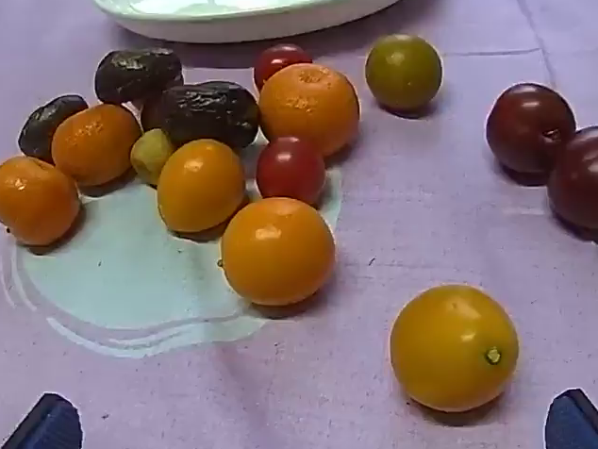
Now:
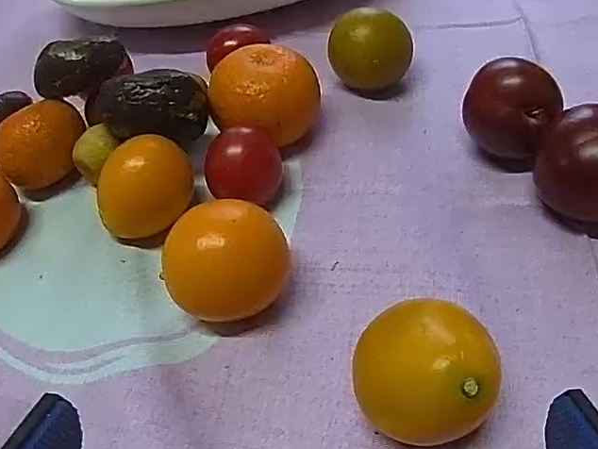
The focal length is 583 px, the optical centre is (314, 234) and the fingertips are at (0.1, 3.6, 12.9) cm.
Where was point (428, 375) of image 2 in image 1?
[457, 345]
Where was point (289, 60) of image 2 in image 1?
[333, 79]
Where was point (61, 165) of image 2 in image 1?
[119, 164]
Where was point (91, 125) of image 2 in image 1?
[147, 130]
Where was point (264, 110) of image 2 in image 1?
[310, 123]
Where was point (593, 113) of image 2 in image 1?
out of view
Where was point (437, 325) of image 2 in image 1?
[465, 305]
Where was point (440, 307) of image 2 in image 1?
[467, 292]
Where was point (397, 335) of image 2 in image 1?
[430, 312]
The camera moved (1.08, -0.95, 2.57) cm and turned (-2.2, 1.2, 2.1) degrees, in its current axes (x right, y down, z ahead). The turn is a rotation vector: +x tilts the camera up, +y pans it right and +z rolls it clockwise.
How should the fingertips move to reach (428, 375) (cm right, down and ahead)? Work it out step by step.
Match in image 1: (457, 345)
Lens distortion: small
Corrected for the turn = (457, 345) rotated by (2.2, -1.2, -2.1) degrees = (447, 316)
Parallax in y = 316 - 375 = -59 px
Pixels from centre = 316 - 234 = 82 px
Depth = (focal length * move down - pixels from centre * move ahead) / parallax = (583 * (-0.95) - 82 * 2.57) / (-59) = (-553.85 - 210.74) / (-59) = -764.59 / (-59) = 13.0 cm
Right of the camera: about 2.6 cm
Down from the camera: about 3.3 cm
Offset = (right, down, depth) - fingertips = (2.6, 3.3, 13.0) - (0.1, 3.6, 12.9) = (2.5, -0.3, 0.1) cm
If I closed now, would that point be between the fingertips? maybe
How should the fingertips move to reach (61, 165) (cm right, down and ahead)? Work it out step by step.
Match in image 1: (119, 164)
Lens distortion: too large to triangulate
Estimated depth: about 23.2 cm
Right of the camera: about -10.8 cm
Down from the camera: about -2.9 cm
Offset = (right, down, depth) - fingertips = (-10.8, -2.9, 23.2) - (0.1, 3.6, 12.9) = (-10.9, -6.5, 10.3) cm
If I closed now, would that point be between the fingertips? no
